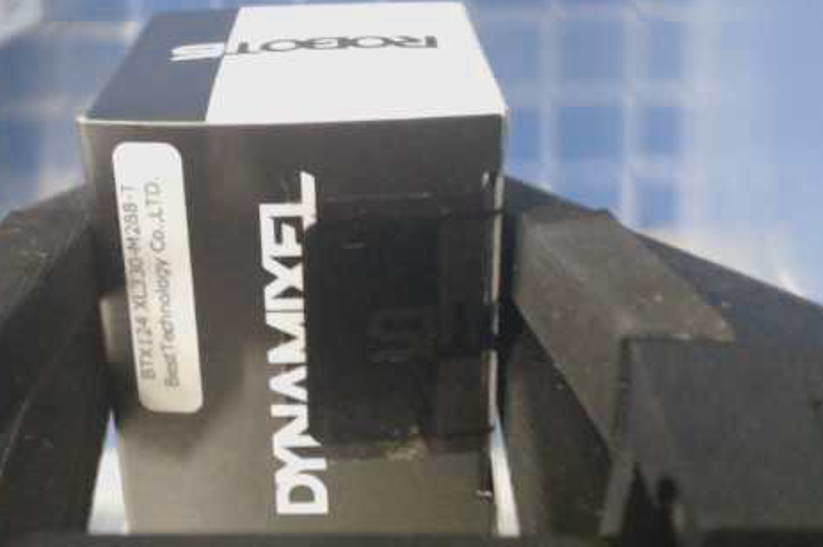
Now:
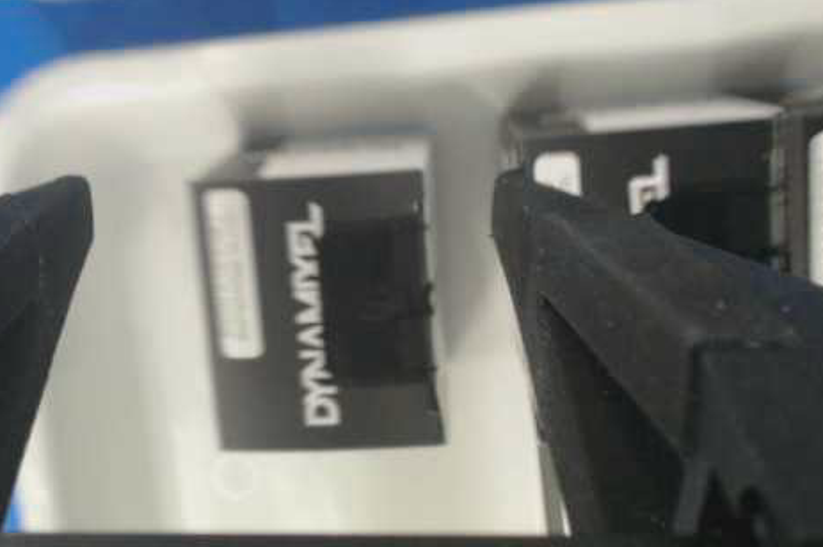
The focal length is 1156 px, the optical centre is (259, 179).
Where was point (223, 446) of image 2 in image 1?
out of view
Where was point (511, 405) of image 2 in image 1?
out of view
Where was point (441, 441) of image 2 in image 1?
out of view
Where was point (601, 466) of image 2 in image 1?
on the gripper
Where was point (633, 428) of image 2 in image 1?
on the gripper
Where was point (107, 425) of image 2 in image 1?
out of view
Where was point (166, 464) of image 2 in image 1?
out of view
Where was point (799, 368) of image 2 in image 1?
on the gripper
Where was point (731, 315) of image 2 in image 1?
on the gripper
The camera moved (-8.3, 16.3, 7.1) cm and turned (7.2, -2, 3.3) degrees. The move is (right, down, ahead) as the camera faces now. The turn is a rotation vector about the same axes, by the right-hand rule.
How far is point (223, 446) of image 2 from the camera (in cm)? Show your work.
In image 1: out of view, so can't triangulate
Depth by eye ≈ 23.7 cm
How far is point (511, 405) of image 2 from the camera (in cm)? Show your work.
In image 1: out of view, so can't triangulate
Depth by eye ≈ 28.2 cm
